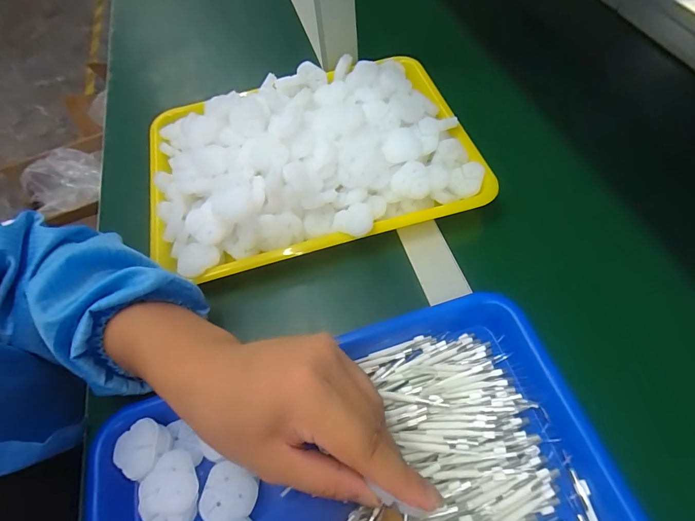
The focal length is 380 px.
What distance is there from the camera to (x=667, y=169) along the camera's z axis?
1.16m

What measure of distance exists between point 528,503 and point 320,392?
0.17m

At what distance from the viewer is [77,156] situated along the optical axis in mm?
751

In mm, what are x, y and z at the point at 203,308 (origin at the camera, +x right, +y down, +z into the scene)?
(-118, 39, 308)

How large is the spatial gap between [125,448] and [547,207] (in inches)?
56.26

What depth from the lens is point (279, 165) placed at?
0.35m

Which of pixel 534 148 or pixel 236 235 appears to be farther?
pixel 534 148

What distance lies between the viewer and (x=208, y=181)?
360mm

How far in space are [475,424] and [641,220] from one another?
4.346 ft

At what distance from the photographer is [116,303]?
10.12 inches

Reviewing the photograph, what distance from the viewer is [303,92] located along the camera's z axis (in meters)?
0.40

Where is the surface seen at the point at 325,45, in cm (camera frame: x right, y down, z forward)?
(-5.3, -51.0, 89.2)

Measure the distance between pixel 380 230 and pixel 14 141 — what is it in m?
1.70

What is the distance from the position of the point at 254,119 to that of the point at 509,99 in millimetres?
1060

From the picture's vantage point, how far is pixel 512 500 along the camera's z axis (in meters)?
0.24

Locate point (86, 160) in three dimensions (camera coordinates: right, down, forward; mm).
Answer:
(-521, -201, 751)

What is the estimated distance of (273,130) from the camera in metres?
0.36

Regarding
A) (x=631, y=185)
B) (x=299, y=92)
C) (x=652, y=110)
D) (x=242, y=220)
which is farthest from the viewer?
(x=631, y=185)

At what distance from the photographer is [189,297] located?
0.975 feet

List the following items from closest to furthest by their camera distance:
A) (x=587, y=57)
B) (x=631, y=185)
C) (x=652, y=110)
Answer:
(x=587, y=57) → (x=652, y=110) → (x=631, y=185)

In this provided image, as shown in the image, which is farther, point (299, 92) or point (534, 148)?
point (534, 148)

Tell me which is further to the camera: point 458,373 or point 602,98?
point 602,98

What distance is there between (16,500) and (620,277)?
1532 millimetres
